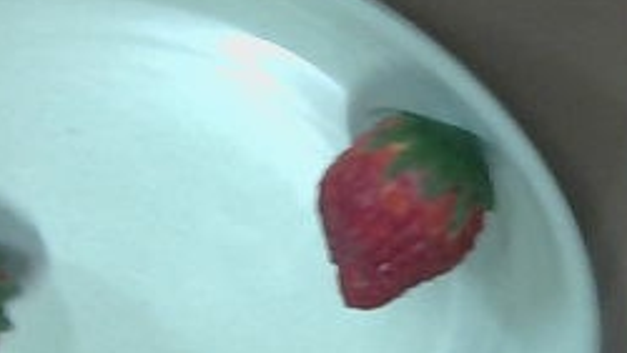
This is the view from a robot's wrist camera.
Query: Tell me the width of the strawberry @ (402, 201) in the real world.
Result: 3.1 centimetres
